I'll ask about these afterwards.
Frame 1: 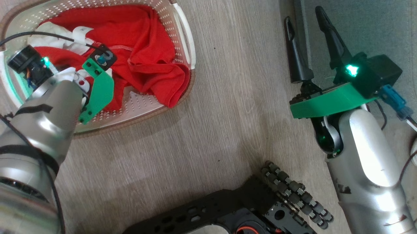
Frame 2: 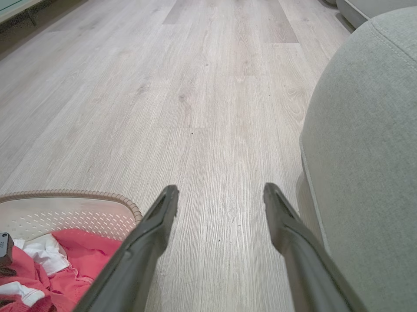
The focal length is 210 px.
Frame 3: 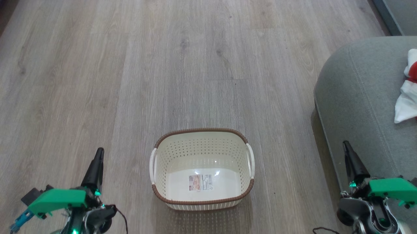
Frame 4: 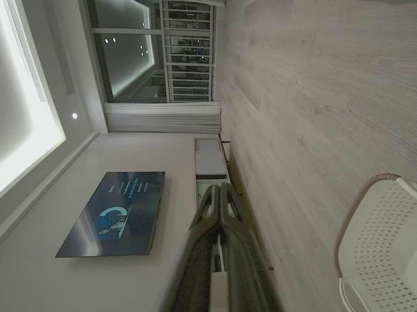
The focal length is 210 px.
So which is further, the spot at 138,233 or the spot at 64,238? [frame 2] spot at 64,238
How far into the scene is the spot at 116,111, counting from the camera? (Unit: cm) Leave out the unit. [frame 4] 389.1
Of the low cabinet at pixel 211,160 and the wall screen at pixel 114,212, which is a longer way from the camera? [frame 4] low cabinet
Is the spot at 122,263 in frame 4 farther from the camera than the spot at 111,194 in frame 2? yes
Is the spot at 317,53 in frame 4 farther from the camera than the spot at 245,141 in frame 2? yes
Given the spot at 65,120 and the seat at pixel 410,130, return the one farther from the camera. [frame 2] spot at 65,120
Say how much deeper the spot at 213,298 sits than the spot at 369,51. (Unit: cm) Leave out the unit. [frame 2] 12.9
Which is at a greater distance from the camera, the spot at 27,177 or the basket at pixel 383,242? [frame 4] spot at 27,177
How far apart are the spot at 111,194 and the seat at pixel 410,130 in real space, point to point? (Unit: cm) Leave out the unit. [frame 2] 37.9
